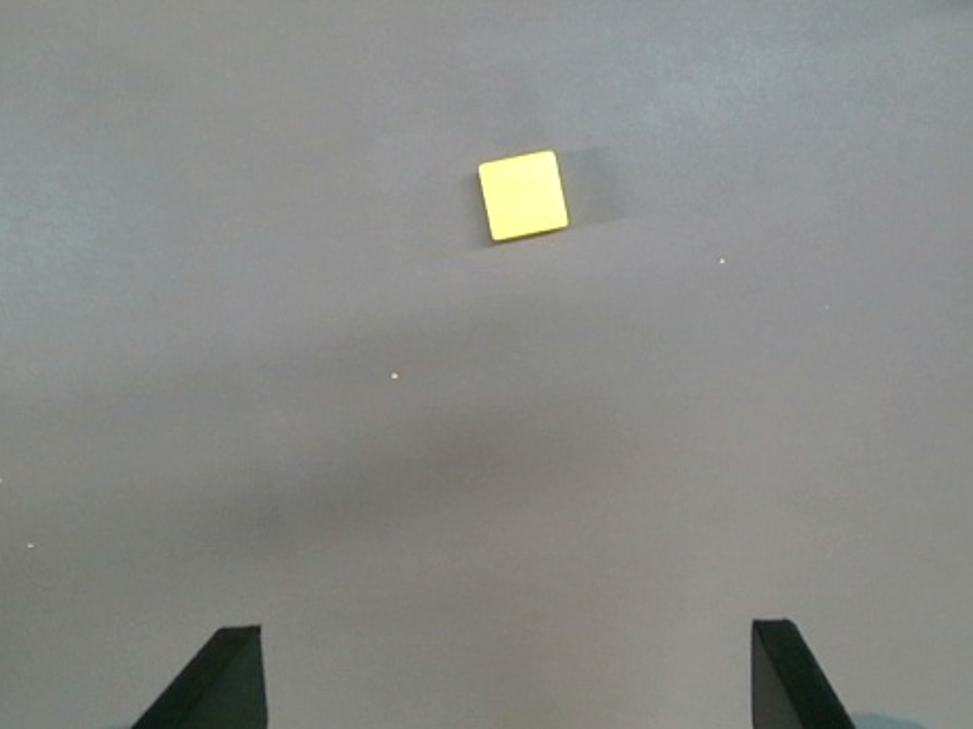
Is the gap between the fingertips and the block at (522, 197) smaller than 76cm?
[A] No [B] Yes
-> B
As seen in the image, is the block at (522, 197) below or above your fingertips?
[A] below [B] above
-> B
